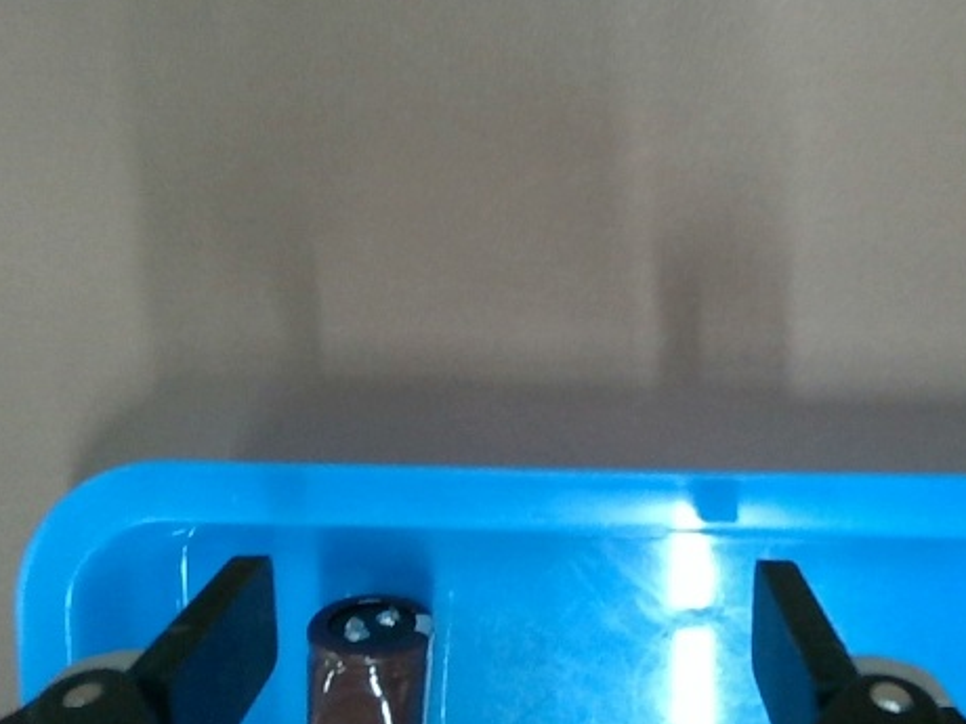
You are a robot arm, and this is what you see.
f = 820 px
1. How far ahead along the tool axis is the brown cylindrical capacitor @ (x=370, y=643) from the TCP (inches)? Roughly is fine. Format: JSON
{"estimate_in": 1}
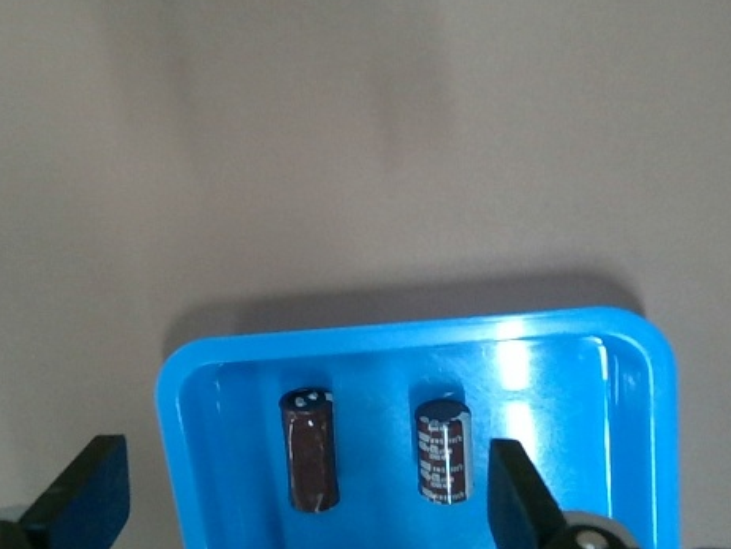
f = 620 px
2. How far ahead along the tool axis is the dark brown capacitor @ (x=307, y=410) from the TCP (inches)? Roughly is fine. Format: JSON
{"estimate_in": 6}
